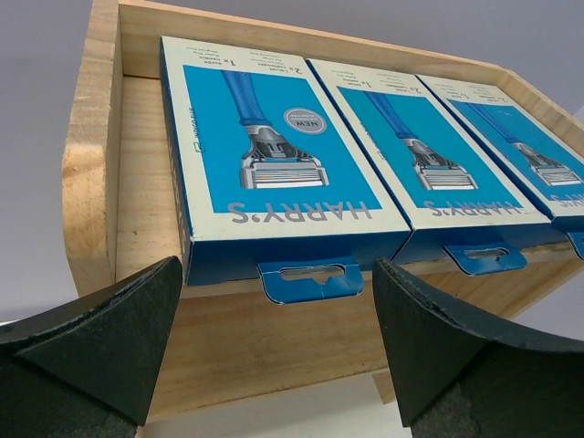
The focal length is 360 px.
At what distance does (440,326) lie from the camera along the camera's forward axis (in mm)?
85

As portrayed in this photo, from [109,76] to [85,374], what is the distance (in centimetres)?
15.0

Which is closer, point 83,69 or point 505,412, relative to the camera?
point 505,412

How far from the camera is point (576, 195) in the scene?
257mm

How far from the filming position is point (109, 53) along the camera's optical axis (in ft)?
0.620

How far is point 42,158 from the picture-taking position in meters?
0.363

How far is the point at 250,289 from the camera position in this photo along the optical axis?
0.181 m

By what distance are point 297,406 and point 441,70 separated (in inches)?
19.76

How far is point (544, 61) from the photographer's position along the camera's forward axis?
49.6cm

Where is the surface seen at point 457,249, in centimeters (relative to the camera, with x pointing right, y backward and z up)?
(9.6, -20.5, -1.5)

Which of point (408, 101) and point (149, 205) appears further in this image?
point (408, 101)

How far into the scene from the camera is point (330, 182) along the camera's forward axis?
0.191 m

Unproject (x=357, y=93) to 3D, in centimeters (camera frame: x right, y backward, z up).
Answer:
(5.1, -27.5, 9.9)

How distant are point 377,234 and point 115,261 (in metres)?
0.123

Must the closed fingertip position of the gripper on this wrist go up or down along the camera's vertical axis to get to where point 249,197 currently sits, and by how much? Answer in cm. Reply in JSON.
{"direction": "up", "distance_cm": 2.9}

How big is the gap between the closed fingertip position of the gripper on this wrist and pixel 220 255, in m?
0.025

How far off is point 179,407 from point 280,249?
24.6 cm

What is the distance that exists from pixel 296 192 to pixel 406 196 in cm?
6.6

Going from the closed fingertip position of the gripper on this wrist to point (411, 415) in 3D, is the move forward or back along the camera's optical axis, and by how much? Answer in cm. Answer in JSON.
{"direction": "back", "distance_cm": 4.5}

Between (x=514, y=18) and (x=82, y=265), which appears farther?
(x=514, y=18)

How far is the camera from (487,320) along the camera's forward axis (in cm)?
8.5

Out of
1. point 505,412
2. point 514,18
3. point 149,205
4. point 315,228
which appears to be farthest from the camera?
point 514,18

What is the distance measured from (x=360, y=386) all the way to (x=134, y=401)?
57.5 cm

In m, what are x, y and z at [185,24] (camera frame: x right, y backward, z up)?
(-0.076, -0.257, 0.144)

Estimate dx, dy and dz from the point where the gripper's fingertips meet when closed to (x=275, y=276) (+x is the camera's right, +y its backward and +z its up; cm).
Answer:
(-0.2, -1.1, -0.7)

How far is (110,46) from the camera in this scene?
0.194 meters

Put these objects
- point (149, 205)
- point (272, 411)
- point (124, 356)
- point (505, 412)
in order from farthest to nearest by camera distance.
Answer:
point (272, 411), point (149, 205), point (124, 356), point (505, 412)
